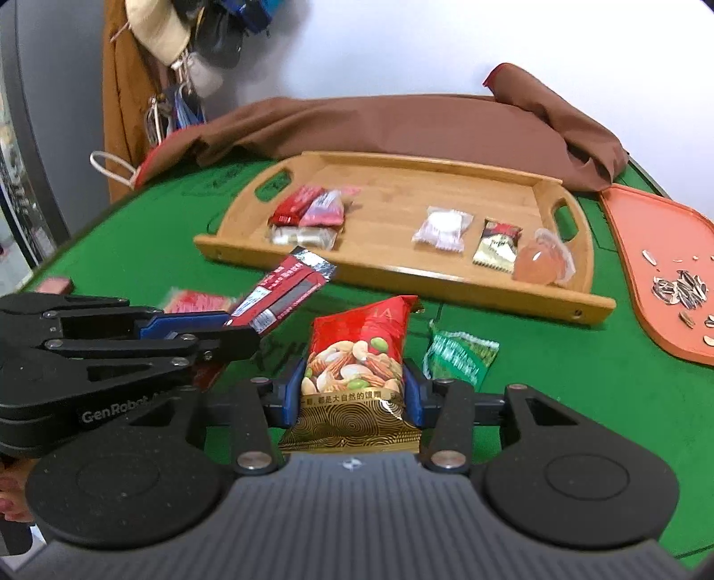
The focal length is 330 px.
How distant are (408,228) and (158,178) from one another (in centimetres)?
53.5

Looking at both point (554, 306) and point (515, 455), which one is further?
point (554, 306)

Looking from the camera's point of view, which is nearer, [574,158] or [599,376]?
[599,376]

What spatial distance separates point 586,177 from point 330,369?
47.1 centimetres

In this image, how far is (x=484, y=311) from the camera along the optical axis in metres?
0.240

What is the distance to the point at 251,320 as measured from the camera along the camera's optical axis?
0.184m

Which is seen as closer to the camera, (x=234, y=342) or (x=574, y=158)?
(x=234, y=342)

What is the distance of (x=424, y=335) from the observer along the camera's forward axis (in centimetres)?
23.0

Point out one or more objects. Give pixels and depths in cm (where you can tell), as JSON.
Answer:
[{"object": "green packet", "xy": [460, 357], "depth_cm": 18.8}, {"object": "orange tray", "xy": [647, 250]}, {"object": "jelly cup", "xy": [542, 263], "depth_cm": 22.5}, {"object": "wooden tray", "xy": [446, 286], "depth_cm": 23.8}]

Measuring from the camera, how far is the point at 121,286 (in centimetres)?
30.5

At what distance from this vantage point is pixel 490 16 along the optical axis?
0.622 m

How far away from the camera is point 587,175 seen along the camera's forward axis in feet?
1.254

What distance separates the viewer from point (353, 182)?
412 mm

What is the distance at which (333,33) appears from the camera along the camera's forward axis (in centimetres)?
81.4

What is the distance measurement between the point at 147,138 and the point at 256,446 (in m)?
1.149

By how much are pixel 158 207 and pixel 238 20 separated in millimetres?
608

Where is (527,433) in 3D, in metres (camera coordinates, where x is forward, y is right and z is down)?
(0.063, 0.040, 0.034)

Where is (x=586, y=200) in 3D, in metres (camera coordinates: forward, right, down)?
(0.380, 0.334, -0.119)
